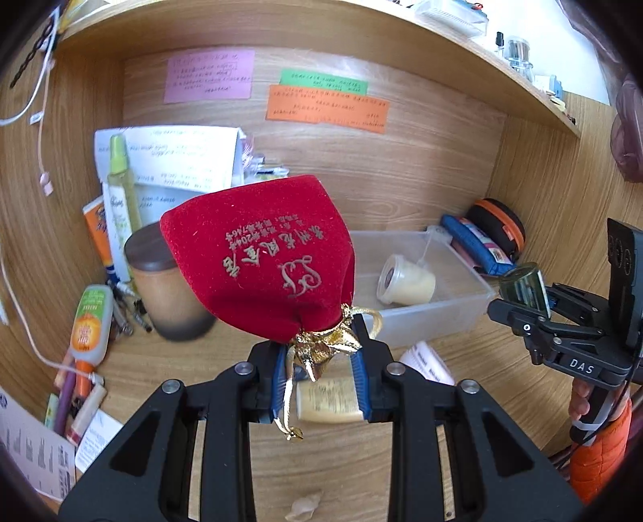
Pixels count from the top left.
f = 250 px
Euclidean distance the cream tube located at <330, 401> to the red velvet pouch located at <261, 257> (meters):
0.166
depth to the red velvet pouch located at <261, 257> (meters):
0.084
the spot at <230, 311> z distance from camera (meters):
0.082
